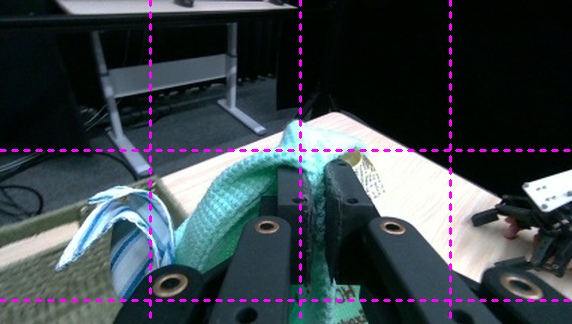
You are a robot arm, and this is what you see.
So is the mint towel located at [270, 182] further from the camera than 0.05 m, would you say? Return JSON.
{"estimate": true}
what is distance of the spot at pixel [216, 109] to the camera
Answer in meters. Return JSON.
{"estimate_m": 2.10}
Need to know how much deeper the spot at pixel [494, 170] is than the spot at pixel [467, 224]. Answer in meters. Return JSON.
{"estimate_m": 0.74}
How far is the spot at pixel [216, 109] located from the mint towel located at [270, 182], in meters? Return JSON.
{"estimate_m": 2.09}
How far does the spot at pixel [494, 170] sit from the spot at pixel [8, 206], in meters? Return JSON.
{"estimate_m": 2.08}
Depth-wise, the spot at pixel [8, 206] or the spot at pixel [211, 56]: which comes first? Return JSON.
{"estimate": "spot at pixel [8, 206]"}
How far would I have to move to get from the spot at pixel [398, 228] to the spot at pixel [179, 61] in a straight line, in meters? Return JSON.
{"estimate_m": 1.88}
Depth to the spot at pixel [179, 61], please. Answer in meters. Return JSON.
{"estimate_m": 1.72}
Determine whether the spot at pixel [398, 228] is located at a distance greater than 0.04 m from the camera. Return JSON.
{"estimate": true}
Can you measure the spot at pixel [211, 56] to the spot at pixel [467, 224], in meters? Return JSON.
{"estimate_m": 1.74}
